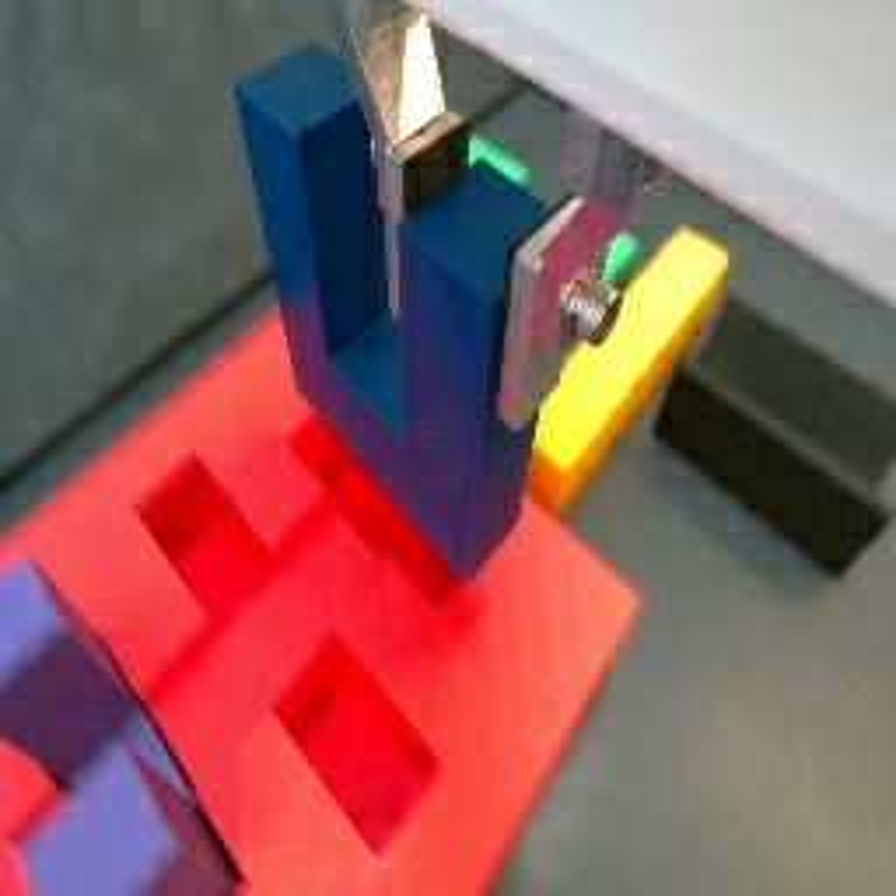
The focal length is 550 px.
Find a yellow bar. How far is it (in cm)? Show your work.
Location: (603, 390)
Opposite edges: (591, 346), (650, 390)
Apparent size = sqrt((650 - 591)**2 + (390 - 346)**2) = 74 px
Physical size ~ 4.6 cm
Distance from the camera = focal length * physical size / apparent size = 550 * 4.6 / 74 = 34.2 cm
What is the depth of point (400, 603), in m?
0.239
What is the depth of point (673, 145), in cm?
6.6
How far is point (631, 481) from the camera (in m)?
0.337
